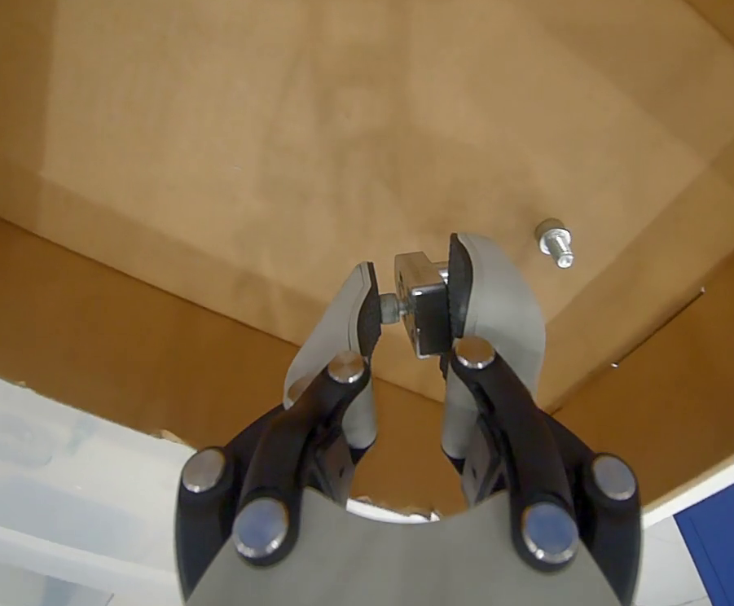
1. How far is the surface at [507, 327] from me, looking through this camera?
approximately 3.6 in
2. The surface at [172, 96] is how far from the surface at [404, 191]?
approximately 3.6 in
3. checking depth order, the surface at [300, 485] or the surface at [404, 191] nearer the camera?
the surface at [300, 485]
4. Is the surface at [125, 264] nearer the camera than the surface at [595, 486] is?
nope
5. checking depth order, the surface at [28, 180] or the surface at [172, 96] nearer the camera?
the surface at [172, 96]
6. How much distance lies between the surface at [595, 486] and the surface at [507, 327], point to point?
approximately 1.5 in
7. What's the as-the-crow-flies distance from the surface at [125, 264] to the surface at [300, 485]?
approximately 6.1 in
